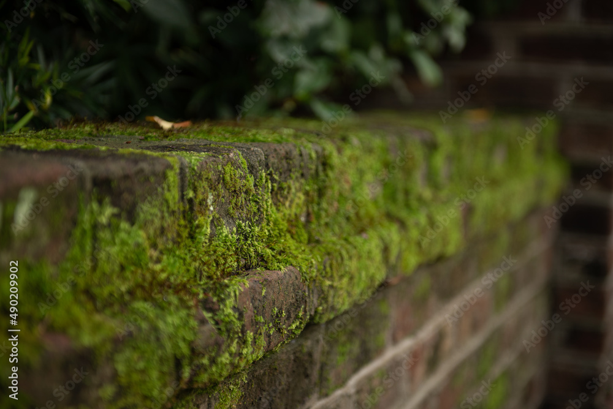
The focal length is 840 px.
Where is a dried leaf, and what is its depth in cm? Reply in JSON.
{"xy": [167, 123], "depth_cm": 84.4}
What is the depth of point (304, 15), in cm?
92.5
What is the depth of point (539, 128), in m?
1.214
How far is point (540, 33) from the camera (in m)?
1.237
